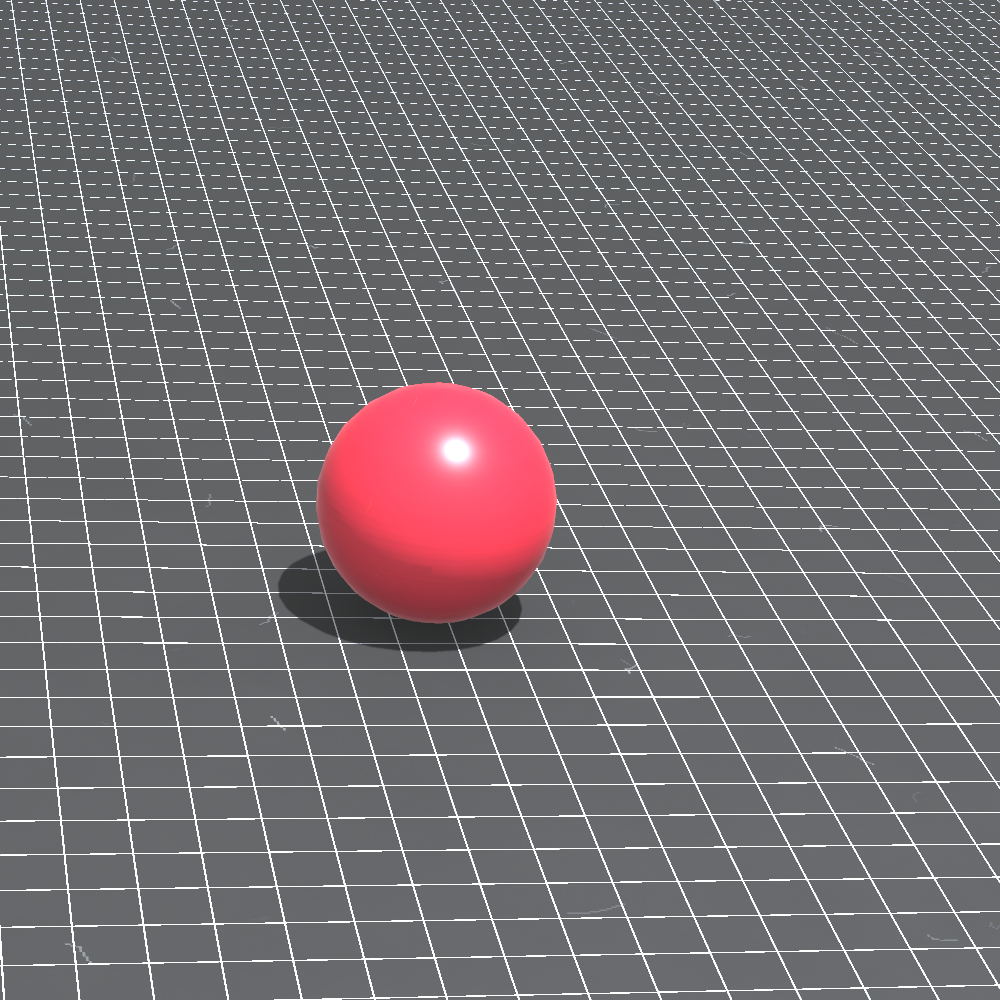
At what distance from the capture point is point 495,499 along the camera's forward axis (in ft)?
2.299

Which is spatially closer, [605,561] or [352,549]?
[352,549]

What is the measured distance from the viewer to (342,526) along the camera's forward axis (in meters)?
0.708

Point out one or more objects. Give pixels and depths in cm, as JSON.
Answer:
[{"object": "ball", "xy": [436, 503], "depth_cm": 69.7}]

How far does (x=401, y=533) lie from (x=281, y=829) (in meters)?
0.091

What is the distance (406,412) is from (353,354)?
18.7cm

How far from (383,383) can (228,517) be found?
109 millimetres

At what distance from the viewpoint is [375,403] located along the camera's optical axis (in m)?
0.717

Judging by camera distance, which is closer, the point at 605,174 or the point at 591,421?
the point at 591,421

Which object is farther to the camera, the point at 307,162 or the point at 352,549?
the point at 307,162

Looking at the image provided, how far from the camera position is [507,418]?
713 millimetres

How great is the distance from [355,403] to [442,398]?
0.149 metres

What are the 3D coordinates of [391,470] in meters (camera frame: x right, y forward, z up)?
(-0.025, 0.700, 0.007)

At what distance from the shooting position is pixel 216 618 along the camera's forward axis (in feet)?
2.370

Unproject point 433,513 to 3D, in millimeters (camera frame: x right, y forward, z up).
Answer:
(-15, 697, -3)

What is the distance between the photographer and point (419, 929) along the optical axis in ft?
1.976

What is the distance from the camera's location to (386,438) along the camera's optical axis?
704 millimetres

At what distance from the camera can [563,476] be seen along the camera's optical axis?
2.695ft
